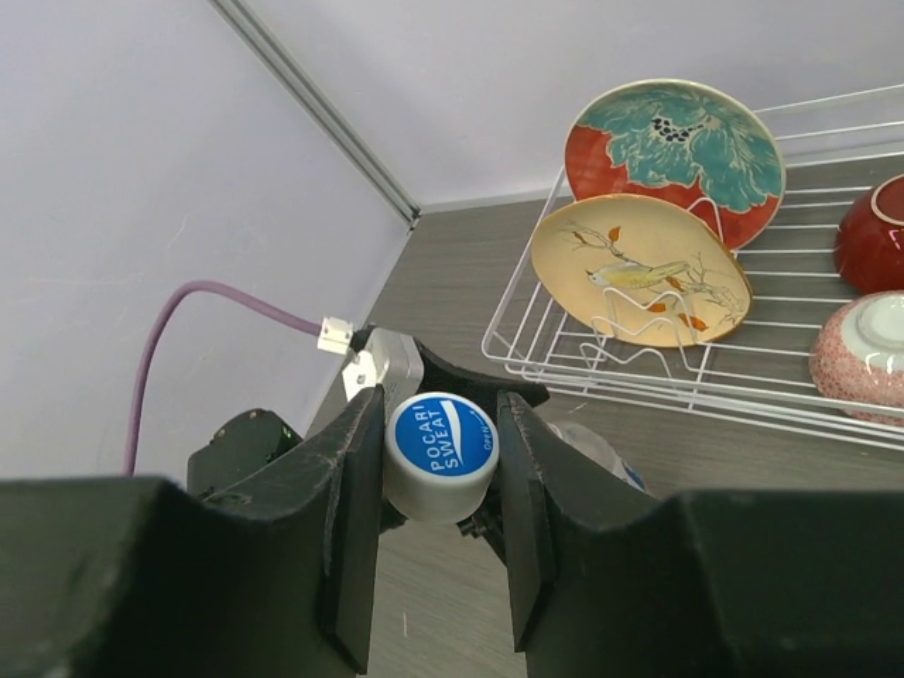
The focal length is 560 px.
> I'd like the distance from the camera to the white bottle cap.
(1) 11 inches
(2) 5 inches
2
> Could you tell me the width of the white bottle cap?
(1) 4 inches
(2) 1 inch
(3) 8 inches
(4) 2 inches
2
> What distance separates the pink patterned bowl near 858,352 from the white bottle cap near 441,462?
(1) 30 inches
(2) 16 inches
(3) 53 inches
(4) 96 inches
2
